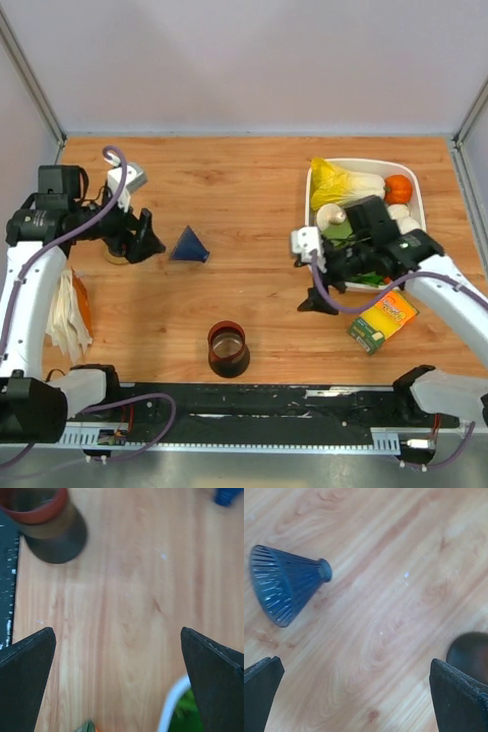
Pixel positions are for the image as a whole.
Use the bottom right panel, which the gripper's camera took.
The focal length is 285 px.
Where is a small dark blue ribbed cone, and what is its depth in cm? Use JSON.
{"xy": [284, 583], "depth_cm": 28.9}
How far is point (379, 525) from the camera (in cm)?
39.8
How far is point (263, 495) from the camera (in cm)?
36.9
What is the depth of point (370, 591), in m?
0.389
